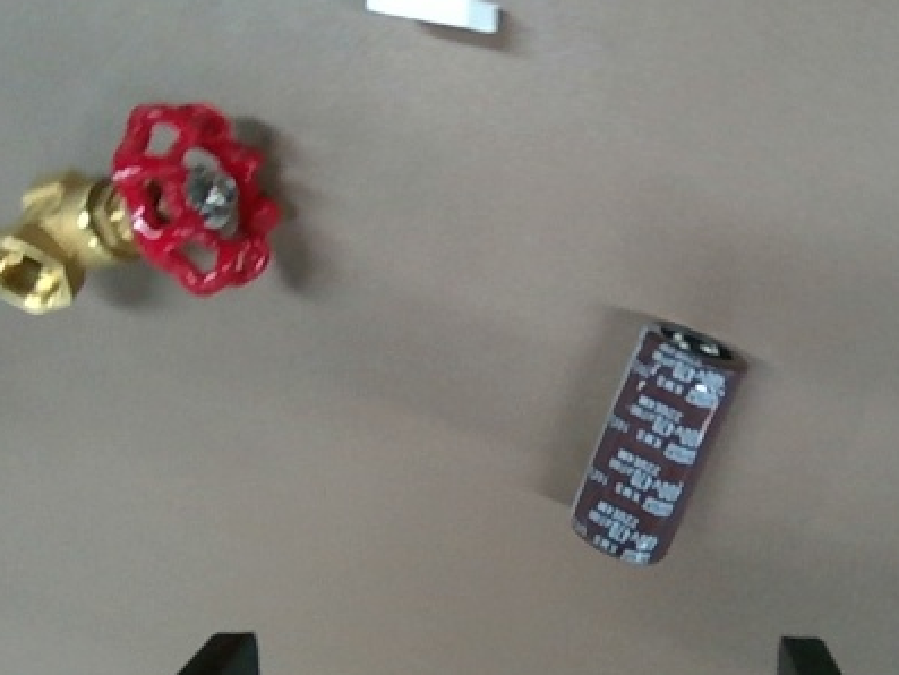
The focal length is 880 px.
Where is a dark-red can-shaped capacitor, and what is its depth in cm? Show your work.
Location: (680, 386)
Endpoints: (609, 553), (701, 333)
Size in the image = sqrt((701 - 609)^2 + (553 - 333)^2) = 238 px
Real size ≈ 6.4 cm
Depth = focal length * real size / size in the image = 880 * 6.4 / 238 = 23.7 cm
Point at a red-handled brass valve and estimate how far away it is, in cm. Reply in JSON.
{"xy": [182, 204], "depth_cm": 21.6}
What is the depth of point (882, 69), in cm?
22.5
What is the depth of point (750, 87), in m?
0.231
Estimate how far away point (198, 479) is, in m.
0.284
